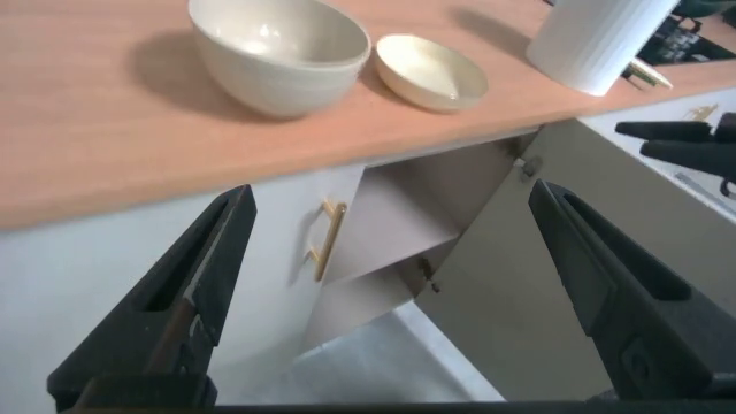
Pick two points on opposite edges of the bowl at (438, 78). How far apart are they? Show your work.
Actual size ≈ 13.5 cm
Endpoints: (377, 54), (481, 96)
Size in the image = √((481 − 377)² + (96 − 54)²) = 112 px
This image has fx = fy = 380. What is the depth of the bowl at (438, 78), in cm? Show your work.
Depth = focal length × actual size / size in the image = 380 × 13.5 / 112 = 45.8 cm
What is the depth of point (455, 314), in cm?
93.3
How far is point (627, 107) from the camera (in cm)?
66.0
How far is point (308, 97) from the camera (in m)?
0.28
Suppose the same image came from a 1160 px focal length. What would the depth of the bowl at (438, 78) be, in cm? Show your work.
Depth = focal length × actual size / size in the image = 1160 × 13.5 / 112 = 139.8 cm
